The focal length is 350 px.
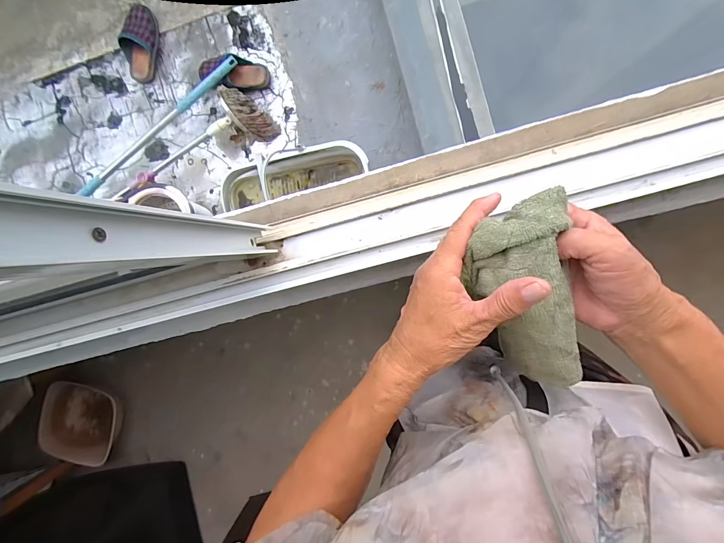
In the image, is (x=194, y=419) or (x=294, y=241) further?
(x=194, y=419)

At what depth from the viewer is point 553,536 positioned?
183 millimetres

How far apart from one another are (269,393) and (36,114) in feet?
4.60

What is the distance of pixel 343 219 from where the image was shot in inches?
16.02

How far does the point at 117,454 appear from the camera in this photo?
132.6cm

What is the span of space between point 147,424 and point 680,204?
161.5 cm

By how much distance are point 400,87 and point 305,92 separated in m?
0.35

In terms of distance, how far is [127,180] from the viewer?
1.30m

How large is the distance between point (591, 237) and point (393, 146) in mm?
1096

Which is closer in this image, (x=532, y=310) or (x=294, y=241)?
(x=532, y=310)

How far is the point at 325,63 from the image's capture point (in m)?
1.27

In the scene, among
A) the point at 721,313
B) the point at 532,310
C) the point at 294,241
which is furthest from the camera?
the point at 721,313

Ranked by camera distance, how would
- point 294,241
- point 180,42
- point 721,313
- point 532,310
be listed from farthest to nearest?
point 180,42 > point 721,313 > point 294,241 > point 532,310

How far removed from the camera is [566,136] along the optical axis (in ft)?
1.42

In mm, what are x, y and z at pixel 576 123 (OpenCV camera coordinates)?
(259, -180, 423)

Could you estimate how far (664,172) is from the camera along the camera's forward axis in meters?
0.37

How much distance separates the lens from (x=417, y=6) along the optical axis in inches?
43.53

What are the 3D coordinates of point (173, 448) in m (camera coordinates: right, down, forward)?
(-0.702, 0.658, 1.337)

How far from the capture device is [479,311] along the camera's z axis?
255 millimetres

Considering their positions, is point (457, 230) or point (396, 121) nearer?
point (457, 230)

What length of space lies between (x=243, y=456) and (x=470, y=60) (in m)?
1.58

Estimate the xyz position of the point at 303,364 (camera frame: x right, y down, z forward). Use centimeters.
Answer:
(-21.1, 33.3, 128.8)

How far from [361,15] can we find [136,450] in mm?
1799
